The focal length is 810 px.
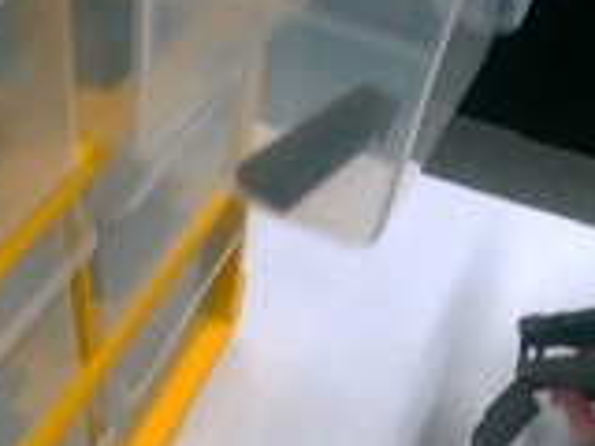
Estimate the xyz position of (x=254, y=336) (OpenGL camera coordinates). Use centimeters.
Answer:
(-2.5, -6.6, -46.3)

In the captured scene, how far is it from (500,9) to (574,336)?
10.05 inches

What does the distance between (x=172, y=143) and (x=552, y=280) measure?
376 mm

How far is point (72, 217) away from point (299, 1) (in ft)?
0.302

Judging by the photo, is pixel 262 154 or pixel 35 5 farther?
pixel 262 154

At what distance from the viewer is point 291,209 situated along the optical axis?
0.214 m

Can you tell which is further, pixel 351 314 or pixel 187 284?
pixel 351 314

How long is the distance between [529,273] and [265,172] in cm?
36.2

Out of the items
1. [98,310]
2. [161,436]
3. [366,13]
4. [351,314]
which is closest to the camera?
[366,13]

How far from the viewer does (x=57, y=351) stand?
0.846ft

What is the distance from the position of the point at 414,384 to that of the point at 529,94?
1161mm

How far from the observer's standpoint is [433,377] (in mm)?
459

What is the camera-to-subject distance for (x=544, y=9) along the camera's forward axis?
4.637 ft

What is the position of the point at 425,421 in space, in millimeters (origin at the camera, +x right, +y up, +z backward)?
(69, -108, -437)

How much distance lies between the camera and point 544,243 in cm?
55.8

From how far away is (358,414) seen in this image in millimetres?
433

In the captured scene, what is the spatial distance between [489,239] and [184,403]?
0.832 ft

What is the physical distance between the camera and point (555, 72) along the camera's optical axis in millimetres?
1474

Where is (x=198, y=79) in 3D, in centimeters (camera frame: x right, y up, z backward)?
(-2.5, 3.5, -20.1)

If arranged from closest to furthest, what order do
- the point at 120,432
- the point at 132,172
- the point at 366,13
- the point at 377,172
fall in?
the point at 366,13
the point at 377,172
the point at 132,172
the point at 120,432

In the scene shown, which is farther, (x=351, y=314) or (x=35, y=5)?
(x=351, y=314)

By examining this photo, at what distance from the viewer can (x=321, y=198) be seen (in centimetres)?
20.8

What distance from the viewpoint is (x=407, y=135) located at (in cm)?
19.0
